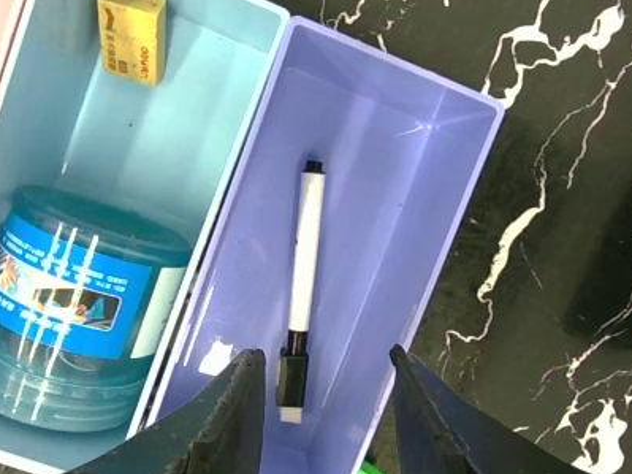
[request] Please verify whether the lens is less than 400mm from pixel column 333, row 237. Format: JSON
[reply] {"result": true}
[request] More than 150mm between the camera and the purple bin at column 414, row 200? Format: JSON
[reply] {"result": true}
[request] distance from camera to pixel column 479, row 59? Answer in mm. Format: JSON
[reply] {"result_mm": 271}
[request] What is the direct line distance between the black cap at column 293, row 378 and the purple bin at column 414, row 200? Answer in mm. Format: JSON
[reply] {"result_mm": 90}
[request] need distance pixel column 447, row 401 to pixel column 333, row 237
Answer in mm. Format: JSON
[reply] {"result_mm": 166}
